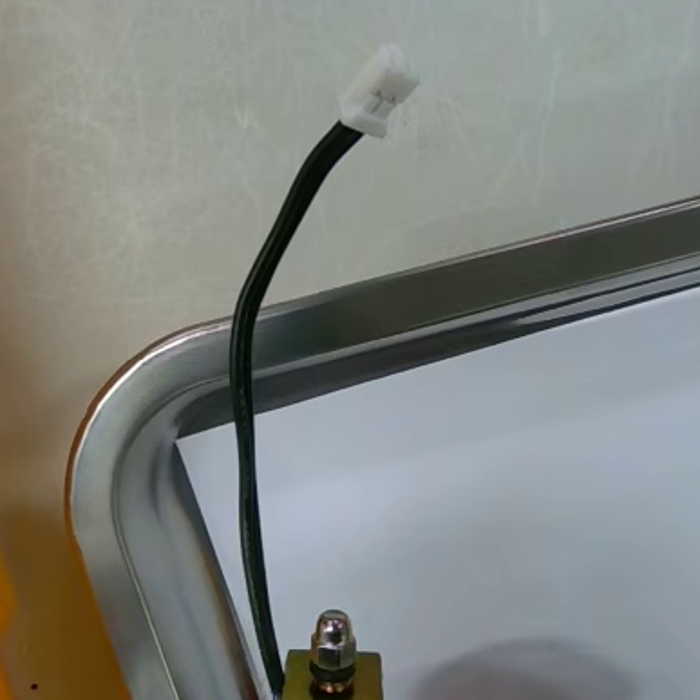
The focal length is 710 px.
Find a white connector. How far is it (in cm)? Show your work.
Pixel: (387, 78)
Endpoints: (354, 128), (403, 54)
Size in pixels = sqrt((403 - 354)**2 + (128 - 54)**2) = 89 px
Real size ~ 2.0 cm
Distance from the camera = focal length * real size / size in pixels = 710 * 2.0 / 89 = 16.0 cm
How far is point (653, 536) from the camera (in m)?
0.192
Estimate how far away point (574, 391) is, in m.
0.181
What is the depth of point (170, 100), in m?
0.163
